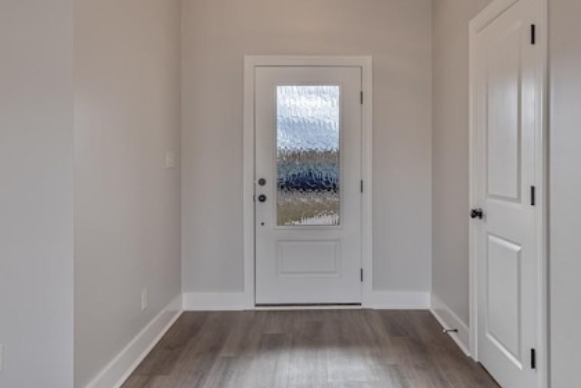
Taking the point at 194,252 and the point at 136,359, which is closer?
the point at 136,359

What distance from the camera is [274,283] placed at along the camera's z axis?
12.5 ft

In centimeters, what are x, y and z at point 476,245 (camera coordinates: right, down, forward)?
(111, 31, 268)

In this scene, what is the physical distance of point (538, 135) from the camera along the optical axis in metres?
1.89

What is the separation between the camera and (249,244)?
148 inches

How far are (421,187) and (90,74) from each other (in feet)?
8.54

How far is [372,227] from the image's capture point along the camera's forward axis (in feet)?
12.3

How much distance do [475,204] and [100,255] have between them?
6.86ft

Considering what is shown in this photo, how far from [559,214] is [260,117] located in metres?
2.45

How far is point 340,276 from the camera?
12.4 feet

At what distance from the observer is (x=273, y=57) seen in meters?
3.66

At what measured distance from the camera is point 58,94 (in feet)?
6.58

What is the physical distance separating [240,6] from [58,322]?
105 inches

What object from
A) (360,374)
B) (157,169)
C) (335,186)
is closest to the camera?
(360,374)

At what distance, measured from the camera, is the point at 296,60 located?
12.0 feet

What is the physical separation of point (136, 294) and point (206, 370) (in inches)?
24.2

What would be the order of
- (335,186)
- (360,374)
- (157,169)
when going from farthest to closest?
(335,186) > (157,169) > (360,374)

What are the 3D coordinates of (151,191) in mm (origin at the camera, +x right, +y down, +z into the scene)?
(-909, -19, 3049)

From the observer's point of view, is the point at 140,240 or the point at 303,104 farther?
the point at 303,104

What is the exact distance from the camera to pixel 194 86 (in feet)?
12.2

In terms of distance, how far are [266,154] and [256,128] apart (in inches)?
9.0

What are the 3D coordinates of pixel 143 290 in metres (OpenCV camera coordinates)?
(-0.91, 0.59, 2.94)

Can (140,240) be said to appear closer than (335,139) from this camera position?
Yes
